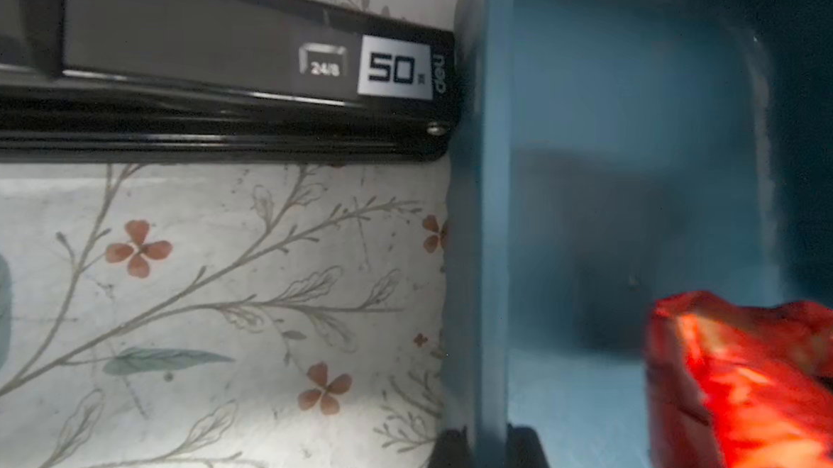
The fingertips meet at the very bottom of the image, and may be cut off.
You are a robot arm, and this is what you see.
Query: To grab the red tea bag at pixel (748, 423), do I steer left or right?
Result: right
Query: What vertical offset, in the gripper frame, lies between the red tea bag at pixel (748, 423) and the gripper's approach axis, in millimetres? Use signs: + is down.
Result: -5
